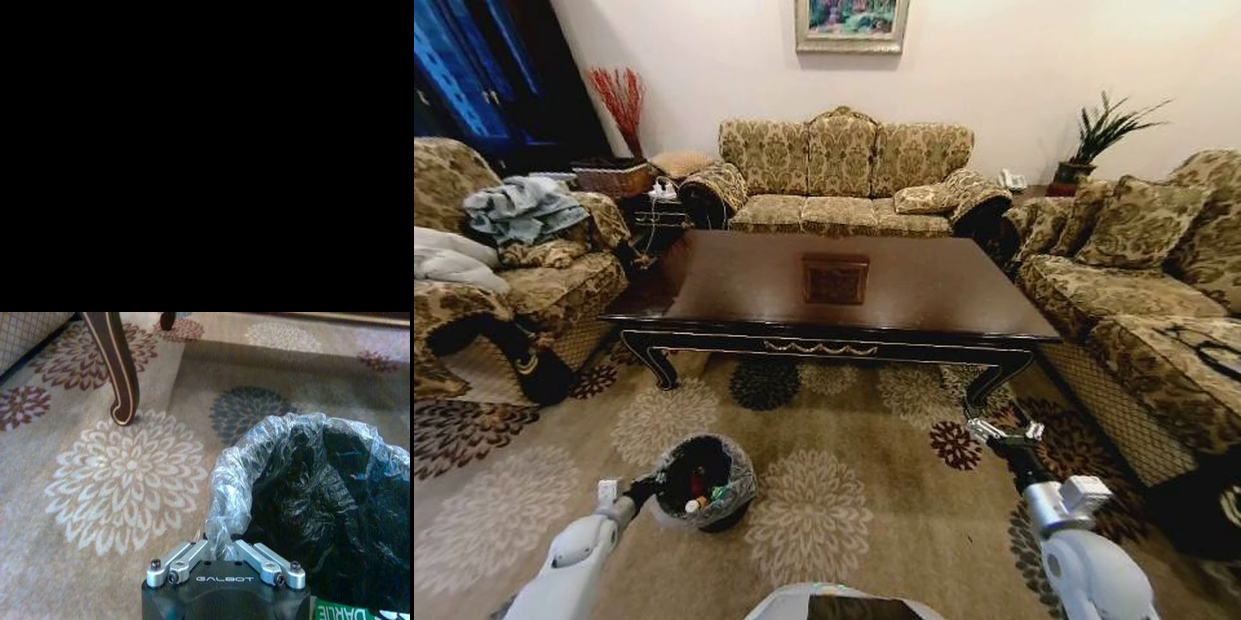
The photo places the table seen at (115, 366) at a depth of 65.1 cm.
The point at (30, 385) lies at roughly 86.0 cm from the camera.
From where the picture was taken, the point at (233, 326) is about 133.1 cm away.
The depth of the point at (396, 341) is 134.9 cm.
